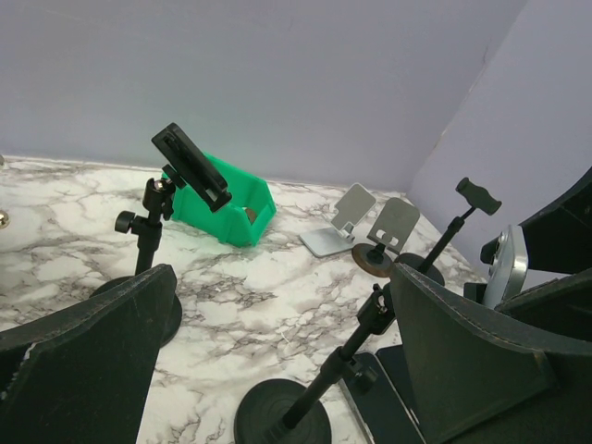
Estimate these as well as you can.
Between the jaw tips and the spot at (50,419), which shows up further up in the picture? the jaw tips
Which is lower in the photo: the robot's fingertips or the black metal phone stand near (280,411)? the black metal phone stand near (280,411)
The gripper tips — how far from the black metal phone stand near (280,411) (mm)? 319
